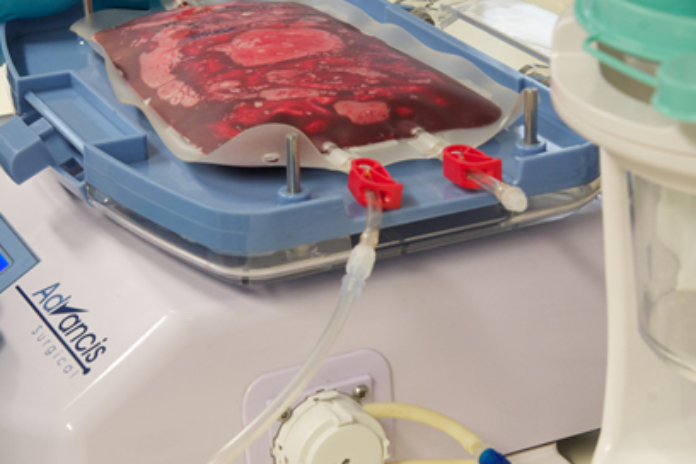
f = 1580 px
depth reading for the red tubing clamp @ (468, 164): 89.5 cm
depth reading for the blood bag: 97.3 cm
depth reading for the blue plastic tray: 91.3 cm
